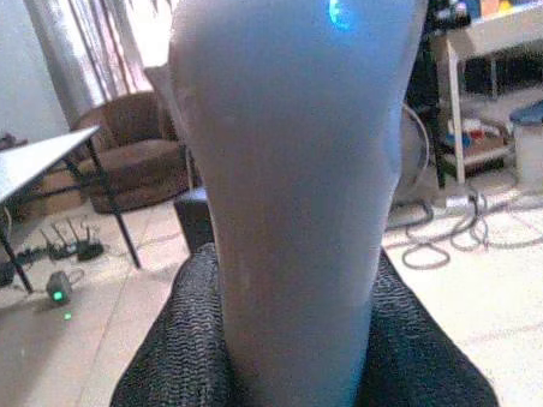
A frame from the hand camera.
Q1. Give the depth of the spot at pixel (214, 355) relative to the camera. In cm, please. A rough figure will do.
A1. 6

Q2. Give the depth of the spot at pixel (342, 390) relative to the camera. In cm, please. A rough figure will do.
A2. 6

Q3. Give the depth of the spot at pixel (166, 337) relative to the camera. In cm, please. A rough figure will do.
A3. 6

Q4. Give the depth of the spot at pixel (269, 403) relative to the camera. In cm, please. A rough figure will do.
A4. 6

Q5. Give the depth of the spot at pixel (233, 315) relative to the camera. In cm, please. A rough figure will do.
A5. 6

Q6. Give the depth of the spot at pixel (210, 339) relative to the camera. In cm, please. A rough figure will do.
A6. 6

